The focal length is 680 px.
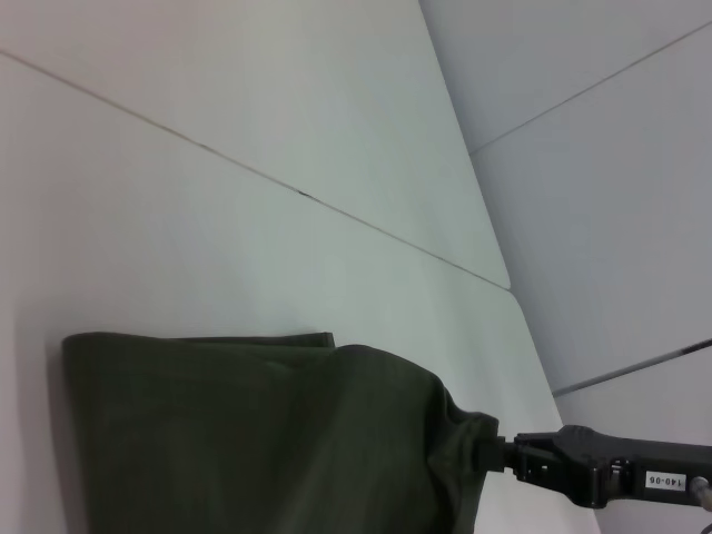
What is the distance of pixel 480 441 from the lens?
50.2 centimetres

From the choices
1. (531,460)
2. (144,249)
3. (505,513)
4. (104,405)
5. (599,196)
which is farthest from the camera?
(599,196)

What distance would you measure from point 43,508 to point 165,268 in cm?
14.9

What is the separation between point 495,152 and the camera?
1.001 metres

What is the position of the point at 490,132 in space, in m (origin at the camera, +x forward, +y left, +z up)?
(1.010, -0.210, 0.206)

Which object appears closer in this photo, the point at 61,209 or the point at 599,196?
the point at 61,209

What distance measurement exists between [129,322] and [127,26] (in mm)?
213

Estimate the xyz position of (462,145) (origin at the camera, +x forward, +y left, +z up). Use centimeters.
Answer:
(100.2, -16.8, 18.7)

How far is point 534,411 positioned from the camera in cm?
79.4

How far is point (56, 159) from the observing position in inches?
13.82

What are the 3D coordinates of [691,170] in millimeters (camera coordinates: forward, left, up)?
(847, -424, 125)

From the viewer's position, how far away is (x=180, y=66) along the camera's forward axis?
18.84 inches

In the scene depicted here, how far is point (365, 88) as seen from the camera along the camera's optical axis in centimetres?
76.4

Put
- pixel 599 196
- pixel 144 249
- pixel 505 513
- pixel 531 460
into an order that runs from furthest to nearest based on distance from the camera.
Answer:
pixel 599 196, pixel 505 513, pixel 531 460, pixel 144 249

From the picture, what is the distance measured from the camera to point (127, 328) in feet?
1.126

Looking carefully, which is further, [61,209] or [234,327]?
[234,327]

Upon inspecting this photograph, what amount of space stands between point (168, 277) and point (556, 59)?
76.4 cm

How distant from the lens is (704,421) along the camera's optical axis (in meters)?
0.800

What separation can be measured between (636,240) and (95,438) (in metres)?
0.757

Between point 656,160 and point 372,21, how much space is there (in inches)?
15.92

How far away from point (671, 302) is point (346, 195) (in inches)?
18.41

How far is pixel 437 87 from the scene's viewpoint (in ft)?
3.323
